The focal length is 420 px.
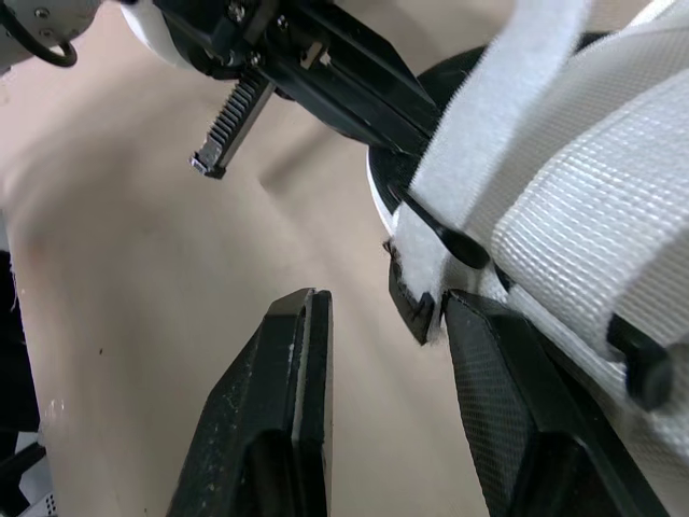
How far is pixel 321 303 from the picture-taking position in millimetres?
85

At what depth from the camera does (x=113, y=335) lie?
0.200 metres

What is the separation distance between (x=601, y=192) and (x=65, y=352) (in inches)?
9.34

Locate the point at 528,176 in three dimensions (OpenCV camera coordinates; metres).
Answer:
(0.033, -0.015, 0.076)

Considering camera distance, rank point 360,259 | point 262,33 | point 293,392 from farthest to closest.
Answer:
point 360,259 > point 262,33 > point 293,392

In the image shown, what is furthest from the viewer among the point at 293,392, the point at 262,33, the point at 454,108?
the point at 262,33

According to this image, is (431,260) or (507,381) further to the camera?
(431,260)

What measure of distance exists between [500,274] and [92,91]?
32.1cm

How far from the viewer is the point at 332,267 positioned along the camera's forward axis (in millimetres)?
172

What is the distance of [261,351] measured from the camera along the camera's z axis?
2.71 inches

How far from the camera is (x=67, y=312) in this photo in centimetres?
21.8

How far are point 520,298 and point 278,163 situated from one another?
0.498 ft

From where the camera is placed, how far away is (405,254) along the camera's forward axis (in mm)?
106

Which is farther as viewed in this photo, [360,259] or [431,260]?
[360,259]

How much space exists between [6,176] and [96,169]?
92 mm

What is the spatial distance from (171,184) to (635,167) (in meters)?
0.216

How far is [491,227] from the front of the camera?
0.268 feet

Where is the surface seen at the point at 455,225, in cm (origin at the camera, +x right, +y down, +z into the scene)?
(2.3, -0.7, 8.7)

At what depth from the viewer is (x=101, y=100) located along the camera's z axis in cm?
28.4

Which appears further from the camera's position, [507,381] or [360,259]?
[360,259]

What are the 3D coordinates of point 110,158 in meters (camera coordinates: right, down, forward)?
(-0.145, -0.062, 0.255)

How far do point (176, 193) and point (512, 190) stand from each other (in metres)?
0.189

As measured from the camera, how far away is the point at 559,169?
6.8 cm
